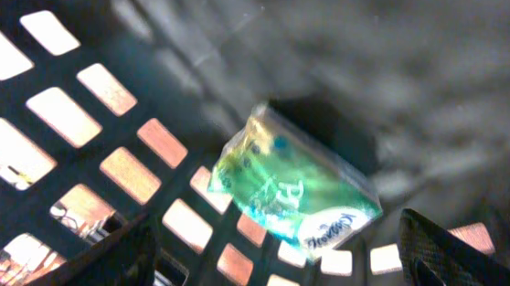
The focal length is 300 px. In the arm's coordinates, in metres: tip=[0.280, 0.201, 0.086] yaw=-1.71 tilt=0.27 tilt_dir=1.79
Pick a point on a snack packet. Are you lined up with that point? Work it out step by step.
Snack packet: pixel (294, 186)
Where the gripper would land: (301, 154)
Gap right in the picture ≈ -0.001 m
Gap up in the picture ≈ -0.014 m
Picture right, in the arm's axes = (cos(yaw), sin(yaw)) = (cos(-1.71), sin(-1.71)) = (-0.139, -0.990)
Picture up, in the arm's axes = (-sin(yaw), cos(yaw)) = (0.990, -0.139)
Move = gap right × picture right + gap up × picture up = -0.001 × (-0.139, -0.990) + (-0.014) × (0.990, -0.139) = (-0.014, 0.003) m
New position = tip + move = (0.280, 0.201) + (-0.014, 0.003) = (0.266, 0.204) m
Distance to move = √((-0.014)² + 0.003²) = 0.014 m
Lined up (within 0.02 m)? 0.014 < 0.02, so yes
